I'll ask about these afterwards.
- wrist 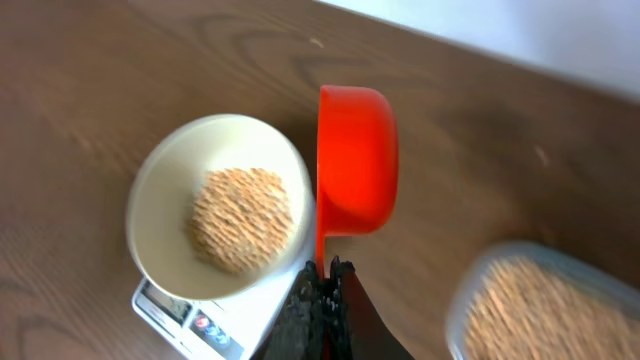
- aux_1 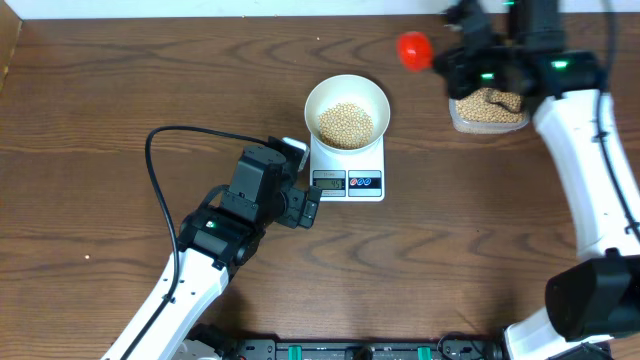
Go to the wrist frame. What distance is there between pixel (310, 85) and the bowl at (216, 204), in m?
0.194 metres
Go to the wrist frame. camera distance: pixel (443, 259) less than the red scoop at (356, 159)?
No
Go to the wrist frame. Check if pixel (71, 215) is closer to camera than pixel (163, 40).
Yes
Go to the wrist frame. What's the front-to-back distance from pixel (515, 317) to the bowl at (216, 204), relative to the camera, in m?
0.095 metres
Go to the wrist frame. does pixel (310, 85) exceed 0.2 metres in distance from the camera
Yes
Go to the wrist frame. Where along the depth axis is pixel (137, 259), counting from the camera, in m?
0.279 metres
